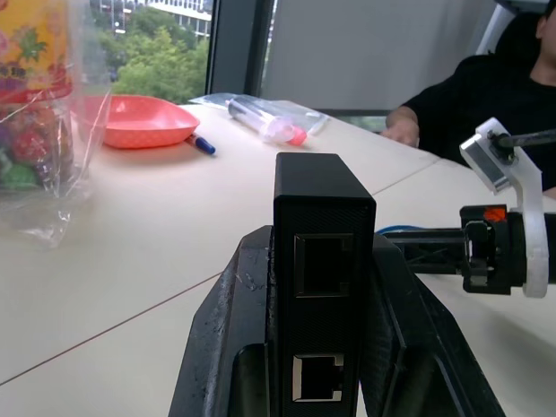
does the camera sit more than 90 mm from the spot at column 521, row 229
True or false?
True.
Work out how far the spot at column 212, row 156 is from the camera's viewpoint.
Roughly 447 mm.
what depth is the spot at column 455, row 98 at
About 864 mm from the camera.
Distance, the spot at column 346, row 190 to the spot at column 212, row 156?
Roughly 391 mm in a straight line.
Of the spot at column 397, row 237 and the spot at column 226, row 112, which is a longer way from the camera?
The spot at column 226, row 112 is farther.
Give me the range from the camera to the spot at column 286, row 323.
Around 74 mm.
